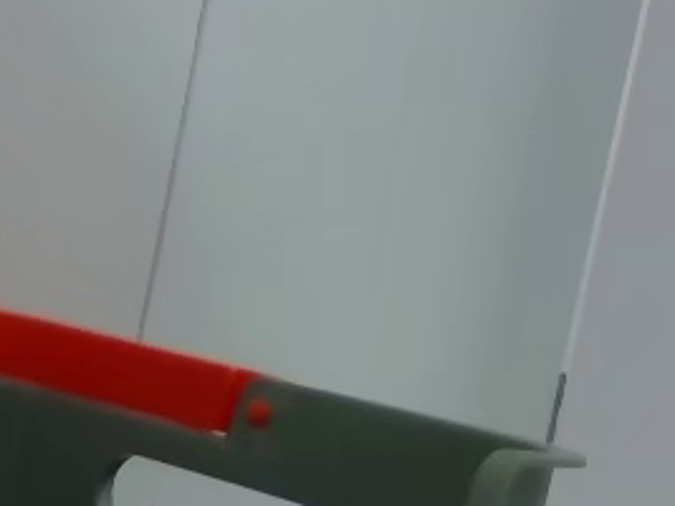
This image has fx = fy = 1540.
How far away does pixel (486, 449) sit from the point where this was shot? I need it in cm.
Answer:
44.3 centimeters
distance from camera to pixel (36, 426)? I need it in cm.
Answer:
53.3 centimeters
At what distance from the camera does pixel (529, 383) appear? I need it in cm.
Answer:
93.7 centimeters
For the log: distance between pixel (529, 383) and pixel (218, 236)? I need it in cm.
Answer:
32.1 centimeters
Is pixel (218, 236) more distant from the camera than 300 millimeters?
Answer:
yes
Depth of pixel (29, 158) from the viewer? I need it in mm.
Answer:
578 millimeters
